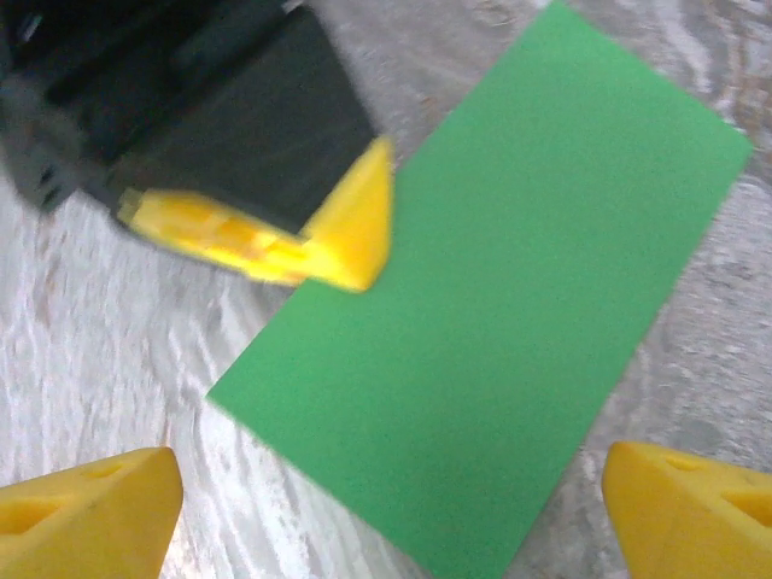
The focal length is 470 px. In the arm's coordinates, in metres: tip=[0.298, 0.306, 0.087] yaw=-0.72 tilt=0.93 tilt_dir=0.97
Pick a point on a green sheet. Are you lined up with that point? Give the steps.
Green sheet: at (436, 397)
Going straight down, the gripper lands at: (414, 486)
Gap right in the picture ≈ 0.006 m
Gap up in the picture ≈ 0.023 m
Picture right, in the arm's axes = (cos(yaw), sin(yaw)) = (cos(-0.72), sin(-0.72)) = (0.752, -0.659)
Picture up, in the arm's axes = (-sin(yaw), cos(yaw)) = (0.659, 0.752)
Move = gap right × picture right + gap up × picture up = 0.006 × (0.752, -0.659) + 0.023 × (0.659, 0.752) = (0.020, 0.013) m
Goal = tip + move = (0.298, 0.306) + (0.020, 0.013) = (0.318, 0.319) m
Length of the move = √(0.020² + 0.013²) = 0.024 m
Lined up (within 0.02 m)? 0.024 ≥ 0.02, so no
